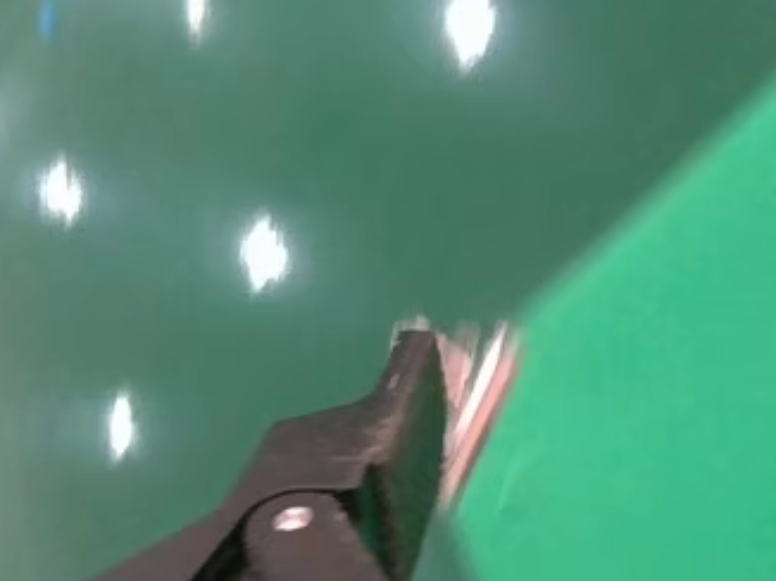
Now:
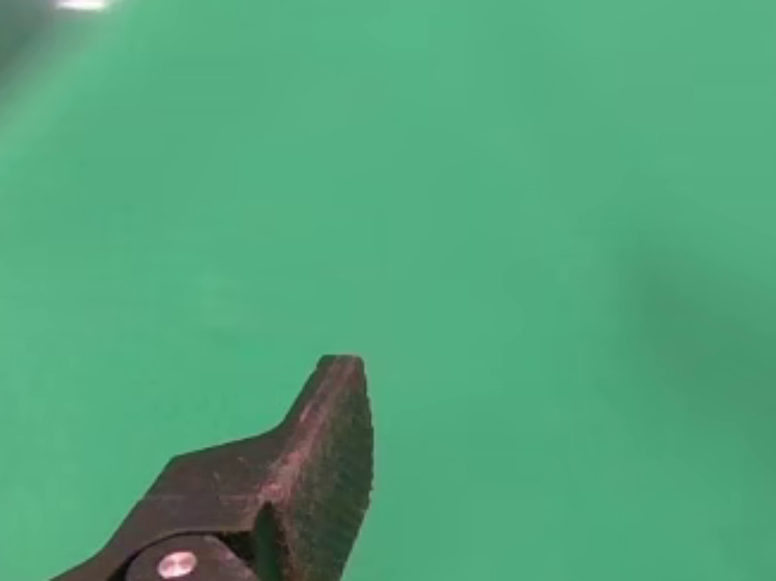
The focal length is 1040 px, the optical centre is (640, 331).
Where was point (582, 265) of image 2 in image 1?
out of view
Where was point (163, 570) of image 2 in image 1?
on the gripper
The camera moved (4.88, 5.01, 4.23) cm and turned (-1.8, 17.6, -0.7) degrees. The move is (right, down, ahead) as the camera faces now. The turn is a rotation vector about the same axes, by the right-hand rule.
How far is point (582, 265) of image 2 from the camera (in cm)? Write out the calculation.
Same point in image 1: out of view, so can't triangulate
Estimated depth ≈ 27.0 cm
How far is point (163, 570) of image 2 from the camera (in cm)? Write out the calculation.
Same point in image 1: it moves with the camera, so can't triangulate
Estimated depth ≈ 10.4 cm
